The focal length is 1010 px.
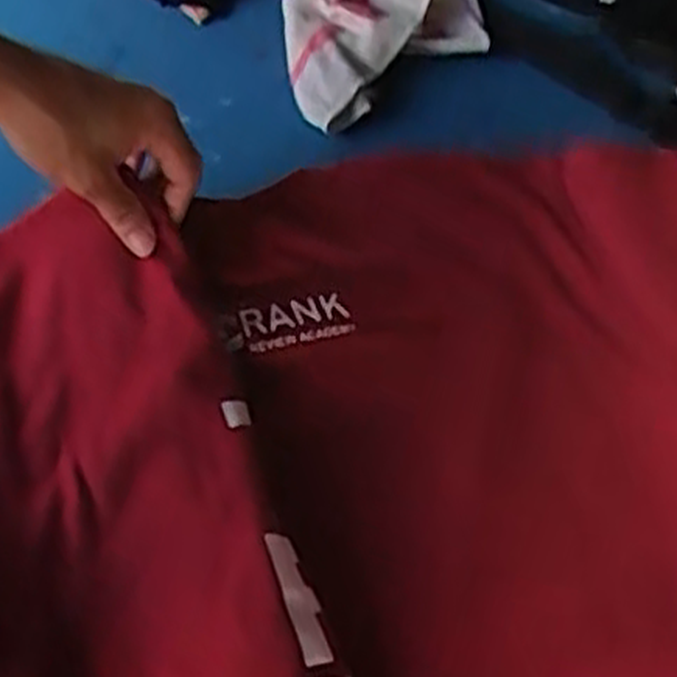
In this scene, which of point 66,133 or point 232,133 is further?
point 232,133

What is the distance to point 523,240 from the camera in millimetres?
623

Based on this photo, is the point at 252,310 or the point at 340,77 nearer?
the point at 252,310

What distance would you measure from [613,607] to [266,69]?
446 mm

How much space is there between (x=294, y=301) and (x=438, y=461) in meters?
0.12

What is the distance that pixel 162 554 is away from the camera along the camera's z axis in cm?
47.4

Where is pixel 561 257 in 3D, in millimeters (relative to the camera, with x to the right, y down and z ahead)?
(137, -50, 627)

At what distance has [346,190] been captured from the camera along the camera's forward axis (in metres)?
0.63

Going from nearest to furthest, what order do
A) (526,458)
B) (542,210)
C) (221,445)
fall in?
(221,445), (526,458), (542,210)

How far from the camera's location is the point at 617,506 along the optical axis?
1.756ft

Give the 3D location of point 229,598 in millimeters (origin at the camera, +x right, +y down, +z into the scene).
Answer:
(-50, 120, 461)

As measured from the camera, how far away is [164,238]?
0.55 m

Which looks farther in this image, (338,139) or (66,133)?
(338,139)

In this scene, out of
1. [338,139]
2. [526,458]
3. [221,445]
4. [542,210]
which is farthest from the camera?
[338,139]

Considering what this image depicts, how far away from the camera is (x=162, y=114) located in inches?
20.86

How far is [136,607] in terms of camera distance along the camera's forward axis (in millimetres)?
466

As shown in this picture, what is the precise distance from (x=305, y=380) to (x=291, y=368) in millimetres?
10

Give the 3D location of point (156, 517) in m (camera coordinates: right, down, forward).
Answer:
(-0.087, 0.086, 0.481)

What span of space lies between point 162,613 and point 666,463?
10.95 inches

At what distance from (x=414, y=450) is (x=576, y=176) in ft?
0.73

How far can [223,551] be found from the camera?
46.9 cm

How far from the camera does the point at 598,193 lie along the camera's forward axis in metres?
0.65

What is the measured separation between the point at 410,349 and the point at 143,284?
0.497 feet
